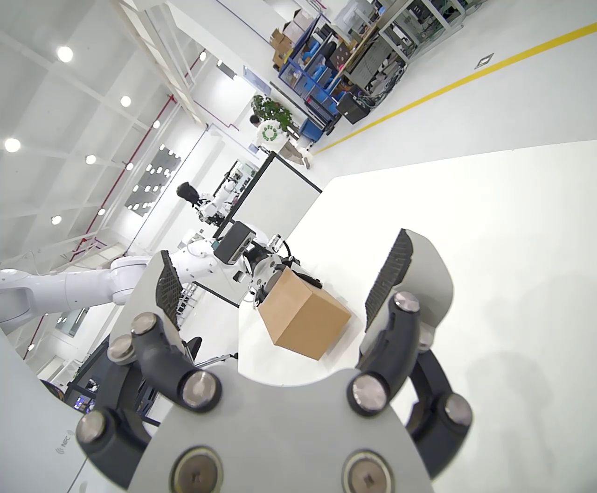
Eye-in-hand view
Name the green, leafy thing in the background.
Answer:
A potted plant
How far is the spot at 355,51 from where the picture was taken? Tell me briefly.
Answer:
2.86 meters from the camera.
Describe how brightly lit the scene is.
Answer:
Brightly lit
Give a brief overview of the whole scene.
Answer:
A gripper with two dark-padded fingers reaches over a white work surface, where a brown cardboard box sits near another robotic arm. Behind it is a bright indoor workspace with people, a plant, shelves of equipment and a yellow line on the floor. The view is tilted, so the ceiling lights appear on the left.
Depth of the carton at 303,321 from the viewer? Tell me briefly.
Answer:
0.28 meters or so.
